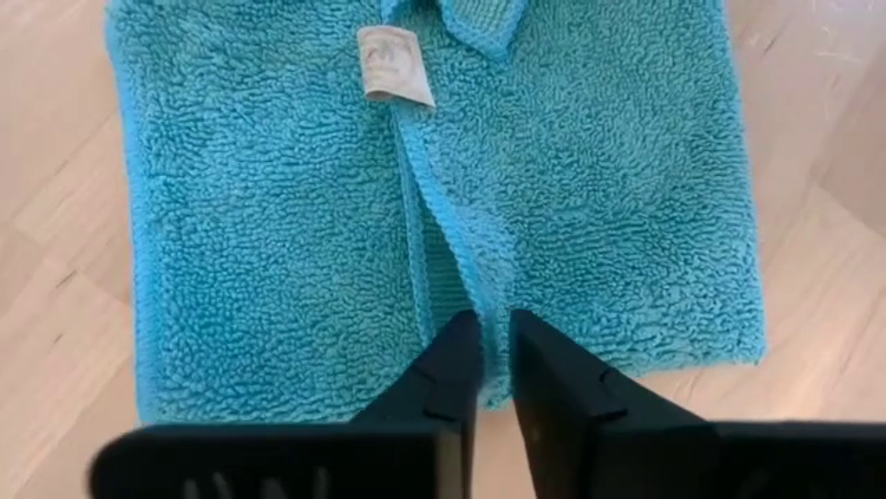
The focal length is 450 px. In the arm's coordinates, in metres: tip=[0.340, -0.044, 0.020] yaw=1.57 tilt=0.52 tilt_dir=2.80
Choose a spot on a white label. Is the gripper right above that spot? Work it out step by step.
White label: pixel (393, 65)
Spot straight below the gripper: (471, 331)
Offset right in the image: about -0.022 m
Offset up in the image: about 0.074 m
Image right, in the arm's axes = (cos(yaw), sin(yaw)) = (cos(1.57), sin(1.57)) = (0.001, 1.000)
Image up, in the arm's axes = (-sin(yaw), cos(yaw)) = (-1.000, 0.001)
Move = offset right * image right + offset up * image up = -0.022 * (0.001, 1.000) + 0.074 * (-1.000, 0.001) = (-0.074, -0.022) m
Goal = tip + move = (0.340, -0.044) + (-0.074, -0.022) = (0.266, -0.066) m
Length of the move = sqrt((-0.074)^2 + (-0.022)^2) = 0.077 m
Lined up (within 0.02 m)? 0.077 >= 0.02, so no
